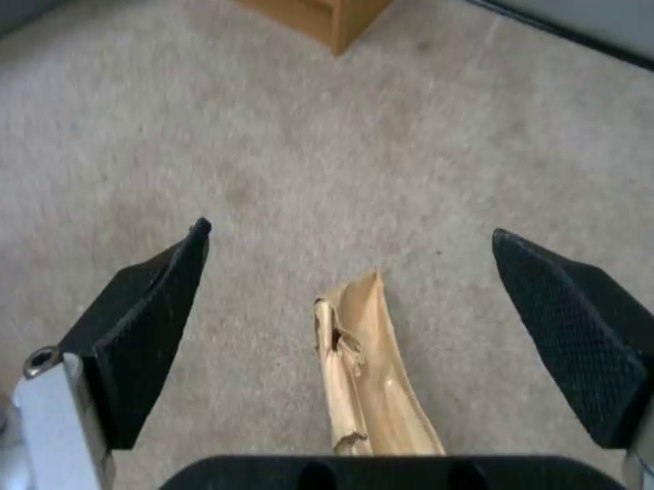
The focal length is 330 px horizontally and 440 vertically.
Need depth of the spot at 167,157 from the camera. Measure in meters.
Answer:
0.370 meters.
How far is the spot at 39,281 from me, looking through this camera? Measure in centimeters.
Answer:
Estimated at 29.0 centimeters.
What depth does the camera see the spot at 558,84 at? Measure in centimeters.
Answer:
I'd say 49.3 centimeters.
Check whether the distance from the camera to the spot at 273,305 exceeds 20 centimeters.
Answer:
yes
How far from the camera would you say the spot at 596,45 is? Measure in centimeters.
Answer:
Depth: 56.3 centimeters.
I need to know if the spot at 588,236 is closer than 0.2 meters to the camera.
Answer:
no
